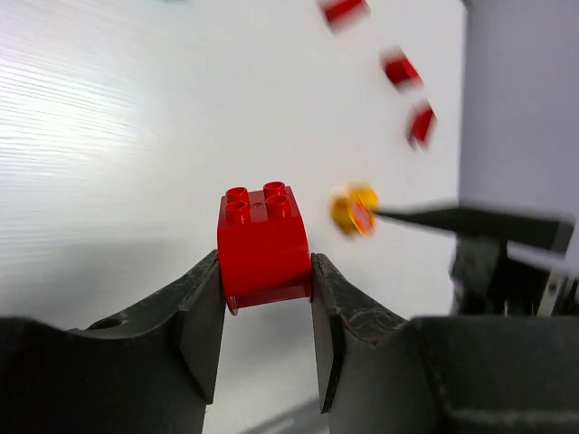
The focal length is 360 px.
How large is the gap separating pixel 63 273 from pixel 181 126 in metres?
0.155

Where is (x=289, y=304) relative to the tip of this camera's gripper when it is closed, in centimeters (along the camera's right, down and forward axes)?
(1.4, 8.3, 27.2)

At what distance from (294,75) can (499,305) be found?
0.309 m

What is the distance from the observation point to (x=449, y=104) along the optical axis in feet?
2.194

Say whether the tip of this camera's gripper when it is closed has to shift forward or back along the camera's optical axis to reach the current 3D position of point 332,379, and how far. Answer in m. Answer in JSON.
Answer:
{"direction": "back", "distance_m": 0.063}

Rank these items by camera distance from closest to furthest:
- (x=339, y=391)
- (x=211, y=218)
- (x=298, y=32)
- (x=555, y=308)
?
(x=339, y=391) < (x=555, y=308) < (x=211, y=218) < (x=298, y=32)

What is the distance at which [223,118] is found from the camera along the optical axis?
34.8 cm

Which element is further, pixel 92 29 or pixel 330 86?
pixel 330 86

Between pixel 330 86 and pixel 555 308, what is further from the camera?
pixel 330 86

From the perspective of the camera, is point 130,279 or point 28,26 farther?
point 130,279

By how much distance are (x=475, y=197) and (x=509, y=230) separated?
1.985ft

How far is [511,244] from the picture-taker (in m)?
0.202

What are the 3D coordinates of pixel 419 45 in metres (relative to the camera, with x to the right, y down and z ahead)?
(0.227, -0.290, 0.585)

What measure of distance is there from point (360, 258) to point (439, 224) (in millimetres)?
280

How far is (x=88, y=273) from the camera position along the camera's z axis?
27.6 centimetres

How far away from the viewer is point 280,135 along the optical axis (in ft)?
1.306

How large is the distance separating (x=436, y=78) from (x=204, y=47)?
0.472 metres

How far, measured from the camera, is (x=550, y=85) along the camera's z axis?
0.645 m

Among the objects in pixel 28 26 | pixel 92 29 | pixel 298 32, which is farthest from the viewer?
pixel 298 32

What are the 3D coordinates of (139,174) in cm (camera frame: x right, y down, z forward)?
(-12.0, -3.9, 29.8)

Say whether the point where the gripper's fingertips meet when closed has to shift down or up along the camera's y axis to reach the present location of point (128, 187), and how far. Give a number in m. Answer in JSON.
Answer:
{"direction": "up", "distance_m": 0.044}

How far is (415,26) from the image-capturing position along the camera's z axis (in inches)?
22.62

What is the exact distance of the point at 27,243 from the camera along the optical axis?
249 mm

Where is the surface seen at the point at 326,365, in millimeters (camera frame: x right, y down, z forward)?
(12, 39, 96)

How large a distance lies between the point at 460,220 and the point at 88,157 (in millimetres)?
272

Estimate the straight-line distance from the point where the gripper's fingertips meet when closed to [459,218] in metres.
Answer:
0.142

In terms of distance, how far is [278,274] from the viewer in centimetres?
12.9
